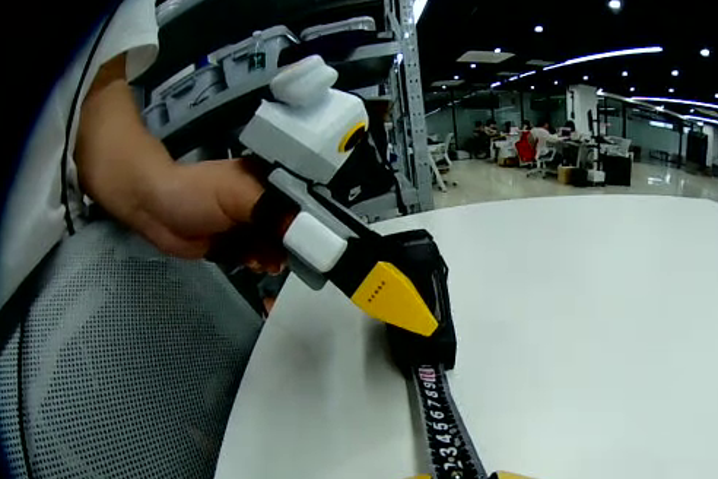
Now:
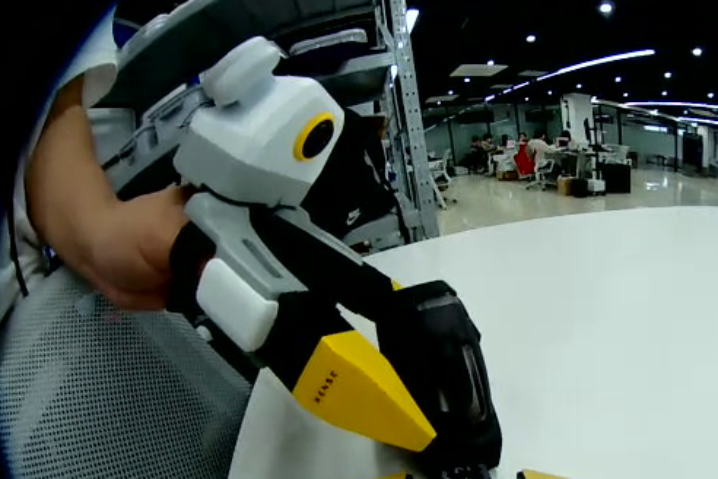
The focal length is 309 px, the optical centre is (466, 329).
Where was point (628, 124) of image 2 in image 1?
[633, 118]
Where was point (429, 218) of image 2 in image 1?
[426, 196]
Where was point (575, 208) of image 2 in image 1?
[574, 197]
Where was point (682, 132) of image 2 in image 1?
[687, 130]
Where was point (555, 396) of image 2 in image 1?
[508, 325]
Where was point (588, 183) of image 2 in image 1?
[588, 173]
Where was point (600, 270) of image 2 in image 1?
[567, 242]
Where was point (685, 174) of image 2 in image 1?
[687, 172]
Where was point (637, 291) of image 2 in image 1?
[596, 258]
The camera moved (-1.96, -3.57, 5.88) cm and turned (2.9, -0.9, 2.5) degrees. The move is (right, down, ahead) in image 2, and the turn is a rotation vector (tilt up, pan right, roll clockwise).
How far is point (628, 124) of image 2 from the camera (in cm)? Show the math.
In image 1: (633, 118)
Lens distortion: too large to triangulate
Depth: about 467.8 cm
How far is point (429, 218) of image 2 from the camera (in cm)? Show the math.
In image 1: (426, 196)
Lens distortion: too large to triangulate
Depth: about 92.2 cm
